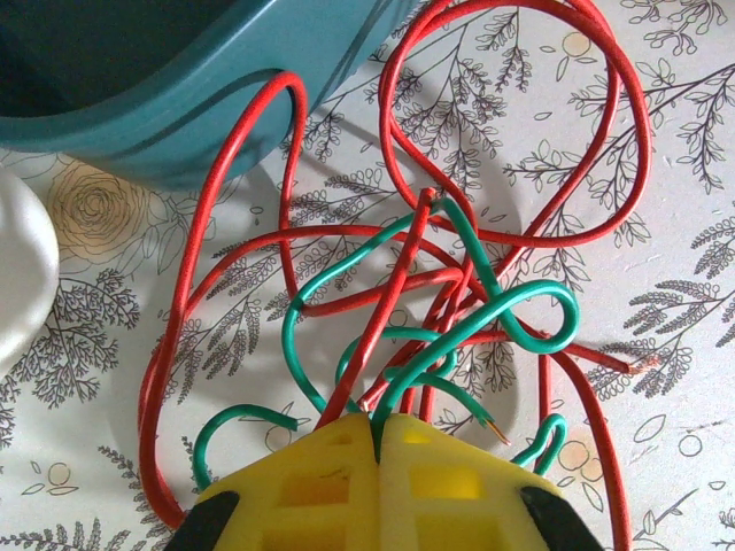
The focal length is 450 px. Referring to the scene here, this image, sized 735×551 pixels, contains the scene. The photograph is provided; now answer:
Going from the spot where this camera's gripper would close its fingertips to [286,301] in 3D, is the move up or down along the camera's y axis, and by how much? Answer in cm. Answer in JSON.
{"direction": "up", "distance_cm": 2.6}

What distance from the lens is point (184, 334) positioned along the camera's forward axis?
0.145m

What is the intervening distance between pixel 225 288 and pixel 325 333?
0.120 feet

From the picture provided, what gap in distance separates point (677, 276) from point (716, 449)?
0.163 ft

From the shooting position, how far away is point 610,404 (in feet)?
0.423

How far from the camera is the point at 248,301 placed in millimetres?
145

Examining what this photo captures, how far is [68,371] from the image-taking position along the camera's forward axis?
14.8cm

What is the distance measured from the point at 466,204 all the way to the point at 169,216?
0.100 metres

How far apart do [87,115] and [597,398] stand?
144 millimetres

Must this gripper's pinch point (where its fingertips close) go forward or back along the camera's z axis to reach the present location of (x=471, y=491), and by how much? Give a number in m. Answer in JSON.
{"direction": "back", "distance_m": 0.024}

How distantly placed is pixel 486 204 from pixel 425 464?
9.2 cm

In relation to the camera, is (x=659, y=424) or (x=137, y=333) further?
(x=137, y=333)

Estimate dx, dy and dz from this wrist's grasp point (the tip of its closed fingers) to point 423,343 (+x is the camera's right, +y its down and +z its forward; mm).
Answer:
(14, -14, 40)

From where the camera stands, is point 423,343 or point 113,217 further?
point 113,217

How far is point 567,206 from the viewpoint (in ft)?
0.456

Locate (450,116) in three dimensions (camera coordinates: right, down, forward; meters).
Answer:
(0.026, -0.053, 0.148)

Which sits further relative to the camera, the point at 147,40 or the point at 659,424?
the point at 147,40

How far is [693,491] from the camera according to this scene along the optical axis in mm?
123

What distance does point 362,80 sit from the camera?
0.502 feet

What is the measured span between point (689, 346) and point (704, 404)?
17 millimetres

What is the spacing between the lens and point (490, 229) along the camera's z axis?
5.52 inches

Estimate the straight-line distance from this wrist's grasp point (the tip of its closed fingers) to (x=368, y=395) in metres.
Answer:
0.038

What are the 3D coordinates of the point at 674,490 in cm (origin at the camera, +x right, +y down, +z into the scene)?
(8.5, 6.0, 12.4)

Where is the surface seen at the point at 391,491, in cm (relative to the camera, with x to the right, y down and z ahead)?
(0.3, 3.1, 6.3)

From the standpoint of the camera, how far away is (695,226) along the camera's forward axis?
13.4cm
